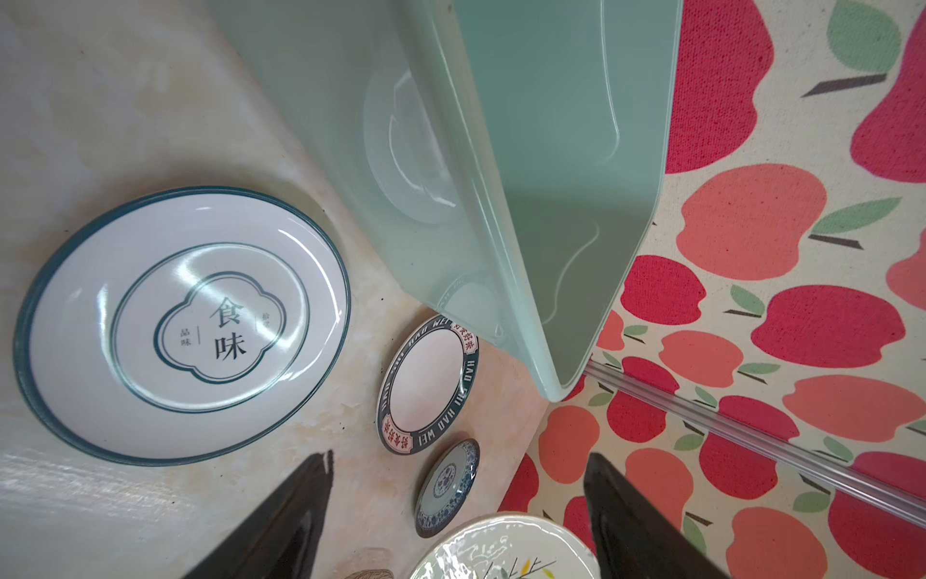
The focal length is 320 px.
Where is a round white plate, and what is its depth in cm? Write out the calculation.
Pixel: (184, 314)
Opposite edges: (156, 194), (208, 457)
Apparent size = sqrt((208 - 156)**2 + (457 - 194)**2) = 268 px
True size ~ 17.1 cm
Distance from the camera = focal length * true size / apparent size = 320 * 17.1 / 268 = 20.4 cm
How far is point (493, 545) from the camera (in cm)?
28.2
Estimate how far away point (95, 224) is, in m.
0.165
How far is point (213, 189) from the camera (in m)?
0.198
